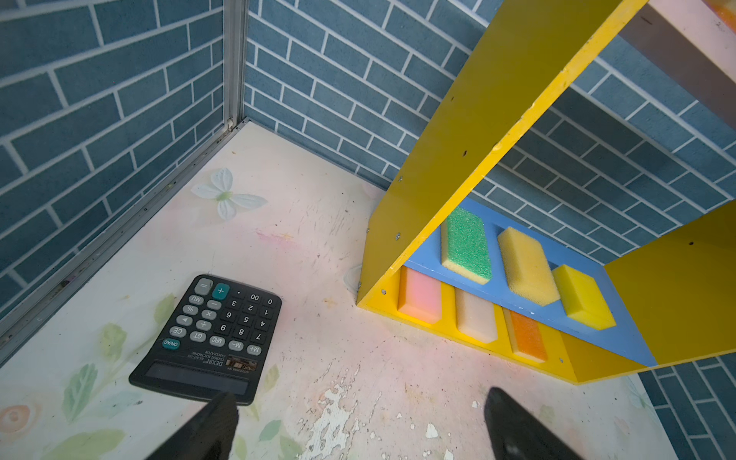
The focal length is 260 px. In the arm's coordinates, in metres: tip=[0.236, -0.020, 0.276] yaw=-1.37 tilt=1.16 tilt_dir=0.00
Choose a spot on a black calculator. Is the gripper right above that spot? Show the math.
Black calculator: pixel (207, 338)
Where the gripper would land: (255, 444)
Gap right in the picture ≈ -0.079 m
Gap up in the picture ≈ 0.095 m
Picture right, in the arm's axes = (cos(yaw), sin(yaw)) = (cos(-1.37), sin(-1.37)) = (0.199, -0.980)
Picture up, in the arm's axes = (-sin(yaw), cos(yaw)) = (0.980, 0.199)
Move = gap right × picture right + gap up × picture up = -0.079 × (0.199, -0.980) + 0.095 × (0.980, 0.199) = (0.077, 0.096) m
New position = tip + move = (0.236, -0.020) + (0.077, 0.096) = (0.313, 0.076) m
Length of the move = √(0.077² + 0.096²) = 0.123 m
Lined up (within 0.02 m)? 0.123 ≥ 0.02, so no
